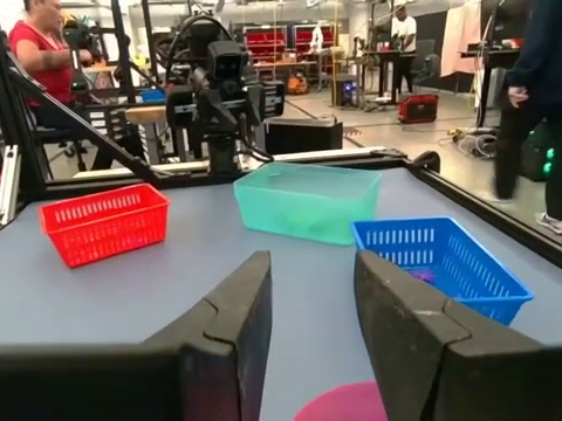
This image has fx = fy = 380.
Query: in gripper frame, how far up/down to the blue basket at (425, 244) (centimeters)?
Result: The TCP, moving up or down in the end effector's frame to center on the blue basket at (425, 244), needs to go 12.8 cm down.
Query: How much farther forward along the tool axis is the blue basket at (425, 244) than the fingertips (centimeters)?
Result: The forward distance from the fingertips along the gripper's axis to the blue basket at (425, 244) is 28.5 cm.
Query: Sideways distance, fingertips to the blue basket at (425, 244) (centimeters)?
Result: Measured sideways from the fingers, the position of the blue basket at (425, 244) is 15.2 cm right.
